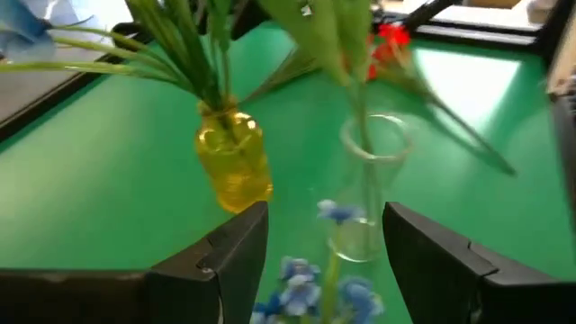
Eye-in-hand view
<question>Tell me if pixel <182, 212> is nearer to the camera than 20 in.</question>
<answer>yes</answer>
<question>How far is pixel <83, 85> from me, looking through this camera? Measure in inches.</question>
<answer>20.4</answer>
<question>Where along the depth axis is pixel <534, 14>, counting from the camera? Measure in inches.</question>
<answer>20.2</answer>
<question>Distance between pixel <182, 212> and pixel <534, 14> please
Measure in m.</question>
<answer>0.668</answer>
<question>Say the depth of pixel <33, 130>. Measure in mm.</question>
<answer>443</answer>
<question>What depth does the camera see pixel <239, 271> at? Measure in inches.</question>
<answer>2.8</answer>
